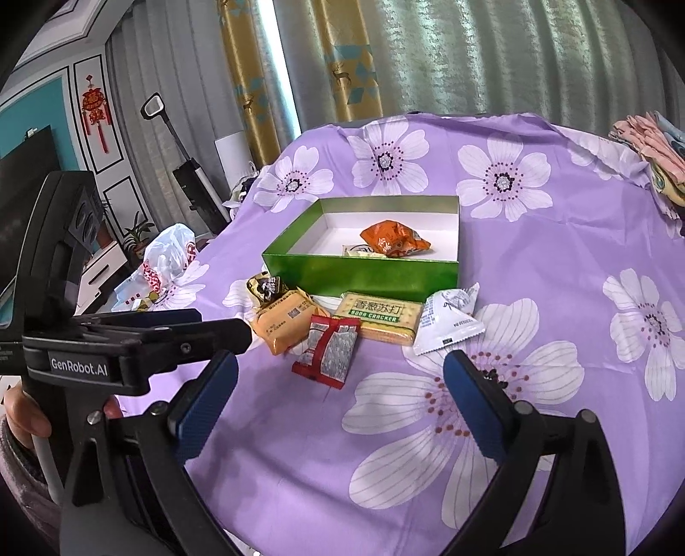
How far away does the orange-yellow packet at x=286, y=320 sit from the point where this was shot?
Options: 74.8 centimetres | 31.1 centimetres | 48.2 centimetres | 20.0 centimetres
31.1 centimetres

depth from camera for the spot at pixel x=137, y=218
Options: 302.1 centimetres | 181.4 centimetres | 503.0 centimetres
181.4 centimetres

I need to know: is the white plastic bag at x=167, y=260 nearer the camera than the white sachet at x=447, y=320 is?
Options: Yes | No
No

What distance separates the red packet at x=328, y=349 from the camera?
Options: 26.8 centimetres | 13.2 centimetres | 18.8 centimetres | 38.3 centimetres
26.8 centimetres

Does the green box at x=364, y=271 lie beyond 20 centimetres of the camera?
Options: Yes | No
Yes

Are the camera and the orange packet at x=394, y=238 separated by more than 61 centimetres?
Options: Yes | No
No

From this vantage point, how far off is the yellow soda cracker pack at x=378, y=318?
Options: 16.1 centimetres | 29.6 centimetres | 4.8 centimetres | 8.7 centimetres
29.6 centimetres

